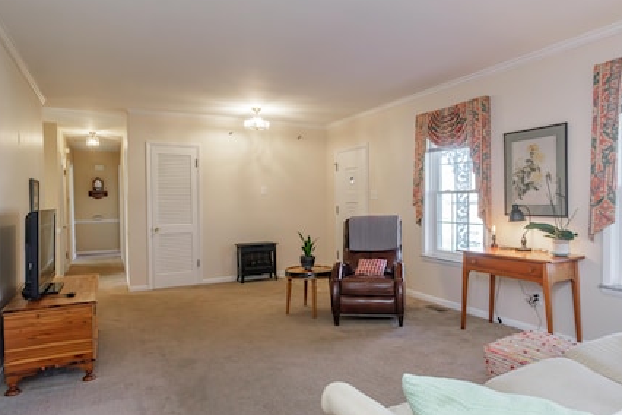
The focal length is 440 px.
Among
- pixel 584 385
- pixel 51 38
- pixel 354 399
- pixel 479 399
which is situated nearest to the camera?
pixel 479 399

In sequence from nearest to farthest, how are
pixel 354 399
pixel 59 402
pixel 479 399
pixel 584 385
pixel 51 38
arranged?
pixel 479 399 < pixel 354 399 < pixel 584 385 < pixel 59 402 < pixel 51 38

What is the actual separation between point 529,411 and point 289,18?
282cm

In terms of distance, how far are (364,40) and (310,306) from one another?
2891mm

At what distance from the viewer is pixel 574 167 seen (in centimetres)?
333

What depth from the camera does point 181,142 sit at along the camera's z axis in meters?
6.27

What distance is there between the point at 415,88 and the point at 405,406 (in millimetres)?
3939

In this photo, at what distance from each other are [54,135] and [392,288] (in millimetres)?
5725

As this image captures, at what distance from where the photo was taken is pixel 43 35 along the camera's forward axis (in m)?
3.52

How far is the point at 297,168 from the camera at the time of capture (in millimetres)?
6980

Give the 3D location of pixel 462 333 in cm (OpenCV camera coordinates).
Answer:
(134, 111, 372)

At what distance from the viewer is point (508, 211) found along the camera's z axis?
3903 millimetres

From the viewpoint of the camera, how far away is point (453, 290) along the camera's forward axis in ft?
15.2

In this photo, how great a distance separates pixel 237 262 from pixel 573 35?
198 inches

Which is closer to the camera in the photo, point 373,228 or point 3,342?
point 3,342

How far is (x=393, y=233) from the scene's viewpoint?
15.3 feet

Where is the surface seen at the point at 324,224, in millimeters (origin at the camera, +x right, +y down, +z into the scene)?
(256, 276, 7184)

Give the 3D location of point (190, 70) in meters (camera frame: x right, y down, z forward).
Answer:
(-1.12, -1.29, 4.28)

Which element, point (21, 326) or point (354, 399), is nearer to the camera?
point (354, 399)

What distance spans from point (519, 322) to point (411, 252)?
166 centimetres

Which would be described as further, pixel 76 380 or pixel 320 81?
pixel 320 81

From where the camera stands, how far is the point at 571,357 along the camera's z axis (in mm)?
1971

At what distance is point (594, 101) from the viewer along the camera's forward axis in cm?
312
